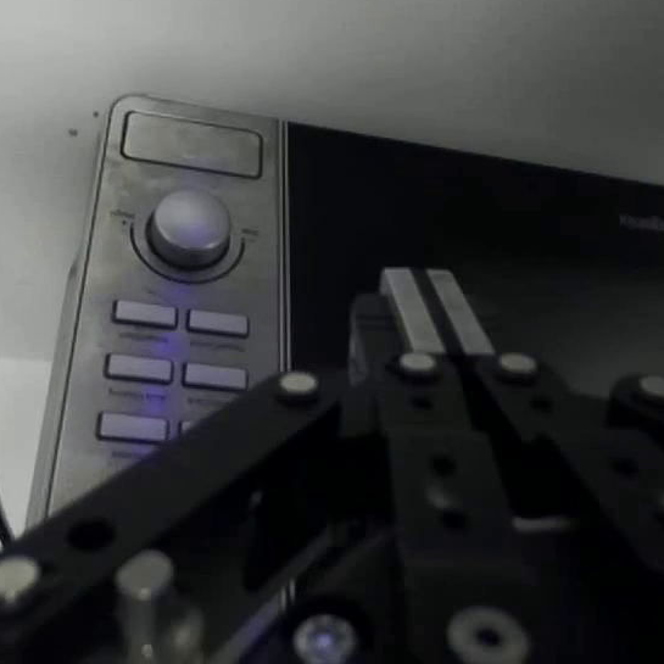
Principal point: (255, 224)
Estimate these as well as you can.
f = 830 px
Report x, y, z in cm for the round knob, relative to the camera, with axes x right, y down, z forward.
-2.5, 0.0, 31.7

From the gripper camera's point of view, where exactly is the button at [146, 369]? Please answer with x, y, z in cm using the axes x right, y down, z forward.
-3.8, 5.0, 28.9

